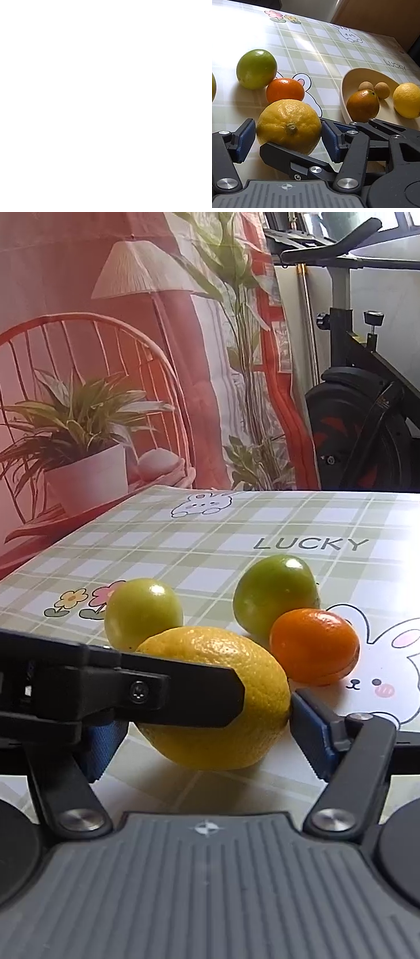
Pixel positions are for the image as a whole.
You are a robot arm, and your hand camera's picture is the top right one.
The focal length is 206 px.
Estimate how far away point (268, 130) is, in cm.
14.1
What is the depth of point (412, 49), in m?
0.680
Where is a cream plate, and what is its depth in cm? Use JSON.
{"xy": [346, 82], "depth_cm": 29.0}
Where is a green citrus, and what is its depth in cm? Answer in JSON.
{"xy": [256, 69], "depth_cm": 22.0}
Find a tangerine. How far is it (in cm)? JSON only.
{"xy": [285, 90], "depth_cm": 21.9}
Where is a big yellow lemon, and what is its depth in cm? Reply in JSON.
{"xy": [289, 125], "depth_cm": 13.9}
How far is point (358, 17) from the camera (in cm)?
67.1
